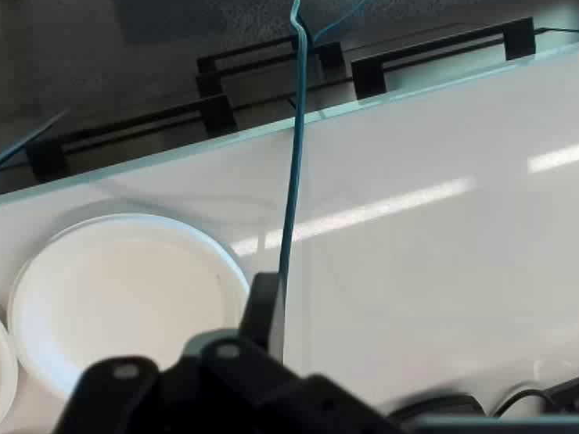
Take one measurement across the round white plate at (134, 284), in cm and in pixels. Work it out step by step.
Actual span ≈ 22.3 cm
Edges: (8, 329), (234, 262)
Span in the image = √((234 - 8)² + (329 - 262)²) = 236 px
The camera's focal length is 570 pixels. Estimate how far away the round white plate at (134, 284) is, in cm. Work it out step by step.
Distance = focal length · actual span / span in the image = 570 · 22.3 / 236 = 53.9 cm
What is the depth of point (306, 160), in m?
0.548
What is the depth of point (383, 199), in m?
0.577
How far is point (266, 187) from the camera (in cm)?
55.0
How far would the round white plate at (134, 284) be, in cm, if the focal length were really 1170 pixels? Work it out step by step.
Distance = focal length · actual span / span in the image = 1170 · 22.3 / 236 = 110.6 cm
